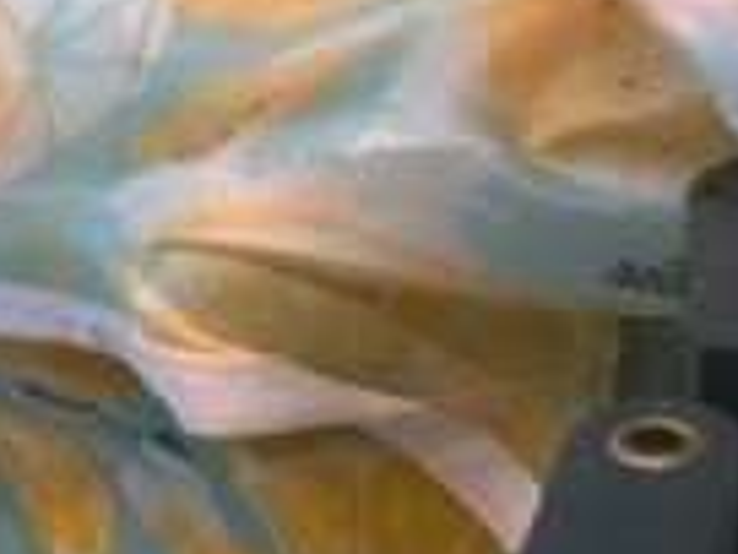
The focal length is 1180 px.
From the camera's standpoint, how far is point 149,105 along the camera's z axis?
17.6 cm

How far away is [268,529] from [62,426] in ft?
0.137

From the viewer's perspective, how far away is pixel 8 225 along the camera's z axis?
0.184 m

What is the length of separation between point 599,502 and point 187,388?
90mm

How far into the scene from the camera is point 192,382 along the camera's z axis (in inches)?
5.88

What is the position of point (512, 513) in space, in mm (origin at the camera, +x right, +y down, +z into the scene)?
(20, 32, 165)

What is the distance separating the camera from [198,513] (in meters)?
0.199

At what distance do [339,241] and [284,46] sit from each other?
38 millimetres

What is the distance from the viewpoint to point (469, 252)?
0.140m

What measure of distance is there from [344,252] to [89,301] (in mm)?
47

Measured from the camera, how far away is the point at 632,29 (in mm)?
130

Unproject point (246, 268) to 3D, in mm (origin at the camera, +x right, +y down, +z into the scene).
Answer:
(-13, -1, 146)

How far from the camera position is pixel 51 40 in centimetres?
18.7

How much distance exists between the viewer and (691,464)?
6.9 cm

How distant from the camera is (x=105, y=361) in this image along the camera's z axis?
193mm

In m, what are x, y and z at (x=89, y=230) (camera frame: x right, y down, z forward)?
(-0.036, -0.007, 0.174)

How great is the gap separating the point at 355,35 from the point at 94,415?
80mm
